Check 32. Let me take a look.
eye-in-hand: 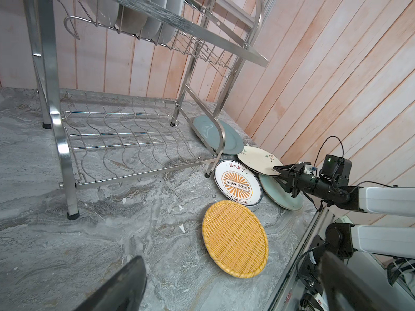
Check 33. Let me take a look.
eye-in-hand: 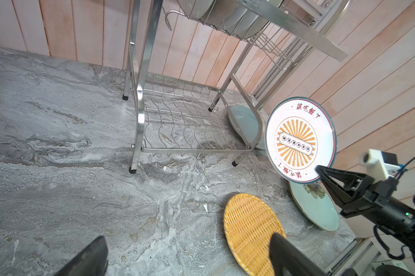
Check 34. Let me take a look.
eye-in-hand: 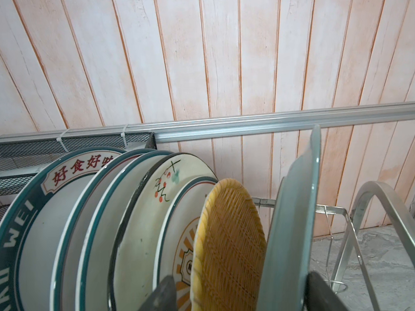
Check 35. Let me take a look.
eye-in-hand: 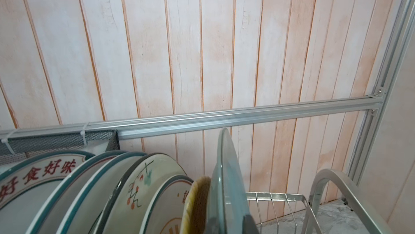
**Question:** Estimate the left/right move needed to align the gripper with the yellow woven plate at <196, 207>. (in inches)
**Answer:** left: 1.0

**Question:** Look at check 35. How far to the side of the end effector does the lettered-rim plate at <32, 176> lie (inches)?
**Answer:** left: 6.5

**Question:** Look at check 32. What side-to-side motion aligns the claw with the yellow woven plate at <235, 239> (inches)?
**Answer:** right: 0.4

